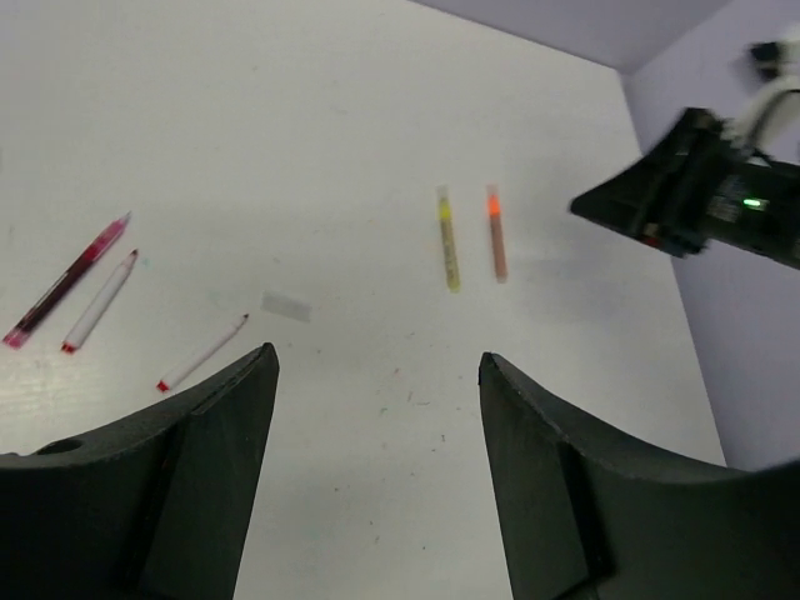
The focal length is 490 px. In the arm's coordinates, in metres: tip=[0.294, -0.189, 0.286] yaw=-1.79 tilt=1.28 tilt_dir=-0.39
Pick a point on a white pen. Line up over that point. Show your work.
White pen: pixel (73, 340)
Where the gripper would land: (211, 429)
Error right in the picture ≈ -0.102 m
Error up in the picture ≈ 0.052 m
Picture right, in the arm's axes = (cos(yaw), sin(yaw)) = (cos(-1.79), sin(-1.79)) = (-0.217, -0.976)
Picture up, in the arm's axes = (-sin(yaw), cos(yaw)) = (0.976, -0.217)
Move = error right × picture right + error up × picture up = -0.102 × (-0.217, -0.976) + 0.052 × (0.976, -0.217) = (0.073, 0.088) m
New position = tip + move = (0.294, -0.189) + (0.073, 0.088) = (0.367, -0.101) m
Length of the move = √(0.073² + 0.088²) = 0.114 m
Lined up before the move (within 0.02 m)? 0.114 ≥ 0.02, so no
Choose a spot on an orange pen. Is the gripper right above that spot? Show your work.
Orange pen: pixel (498, 246)
Where the gripper would land: (211, 429)
Error right in the picture ≈ 0.281 m
Error up in the picture ≈ 0.219 m
Picture right, in the arm's axes = (cos(yaw), sin(yaw)) = (cos(-1.79), sin(-1.79)) = (-0.217, -0.976)
Picture up, in the arm's axes = (-sin(yaw), cos(yaw)) = (0.976, -0.217)
Move = error right × picture right + error up × picture up = 0.281 × (-0.217, -0.976) + 0.219 × (0.976, -0.217) = (0.153, -0.322) m
New position = tip + move = (0.294, -0.189) + (0.153, -0.322) = (0.447, -0.511) m
Length of the move = √(0.153² + (-0.322)²) = 0.357 m
Lined up (within 0.02 m)? 0.357 ≥ 0.02, so no
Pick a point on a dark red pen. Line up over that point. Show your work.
Dark red pen: pixel (101, 243)
Where the gripper would land: (211, 429)
Error right in the picture ≈ -0.099 m
Error up in the picture ≈ 0.128 m
Picture right, in the arm's axes = (cos(yaw), sin(yaw)) = (cos(-1.79), sin(-1.79)) = (-0.217, -0.976)
Picture up, in the arm's axes = (-sin(yaw), cos(yaw)) = (0.976, -0.217)
Move = error right × picture right + error up × picture up = -0.099 × (-0.217, -0.976) + 0.128 × (0.976, -0.217) = (0.146, 0.069) m
New position = tip + move = (0.294, -0.189) + (0.146, 0.069) = (0.440, -0.120) m
Length of the move = √(0.146² + 0.069²) = 0.161 m
Lined up before the move (within 0.02 m)? 0.161 ≥ 0.02, so no
